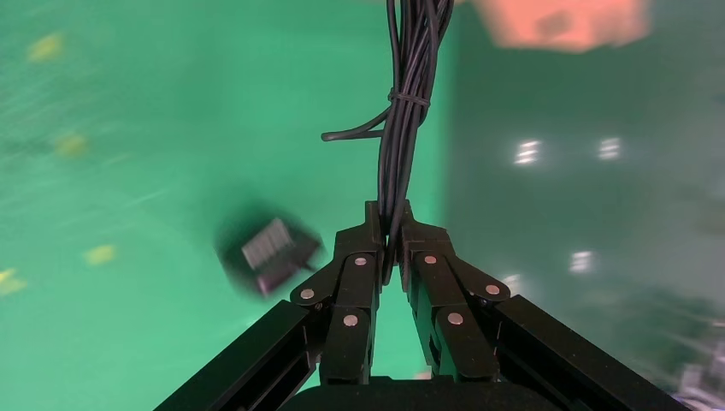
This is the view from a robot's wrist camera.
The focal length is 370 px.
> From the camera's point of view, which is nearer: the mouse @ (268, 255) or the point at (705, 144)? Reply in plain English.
The nearer one is the mouse @ (268, 255).
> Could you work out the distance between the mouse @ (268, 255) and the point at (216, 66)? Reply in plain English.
Close to 141 millimeters.
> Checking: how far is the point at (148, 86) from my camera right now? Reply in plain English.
The camera is 228 millimeters from the point at (148, 86).
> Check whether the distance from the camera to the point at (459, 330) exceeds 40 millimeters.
yes
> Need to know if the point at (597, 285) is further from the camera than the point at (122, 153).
yes
